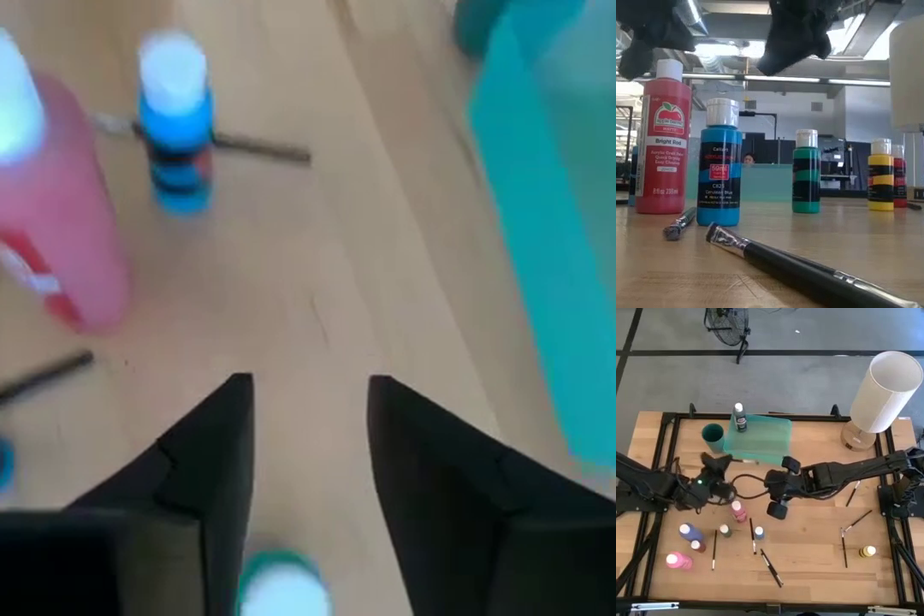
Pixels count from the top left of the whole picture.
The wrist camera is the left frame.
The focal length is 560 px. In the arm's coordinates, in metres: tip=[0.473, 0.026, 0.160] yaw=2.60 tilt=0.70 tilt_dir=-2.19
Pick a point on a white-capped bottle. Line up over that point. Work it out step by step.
White-capped bottle: at (285, 589)
Spot straight below the gripper: (262, 457)
Offset right in the picture: about 0.000 m
Offset up in the picture: about -0.045 m
Picture right, in the arm's axes = (cos(yaw), sin(yaw)) = (cos(2.60), sin(2.60)) = (-0.857, 0.516)
Picture up, in the arm's axes = (-sin(yaw), cos(yaw)) = (-0.516, -0.857)
Move = offset right * picture right + offset up * picture up = 0.000 * (-0.857, 0.516) + (-0.045) * (-0.516, -0.857) = (0.023, 0.039) m
New position = tip + move = (0.473, 0.026) + (0.023, 0.039) = (0.496, 0.065) m
Distance to move = sqrt(0.023^2 + 0.039^2) = 0.045 m
Lined up before the move (within 0.02 m)? 0.045 >= 0.02, so no
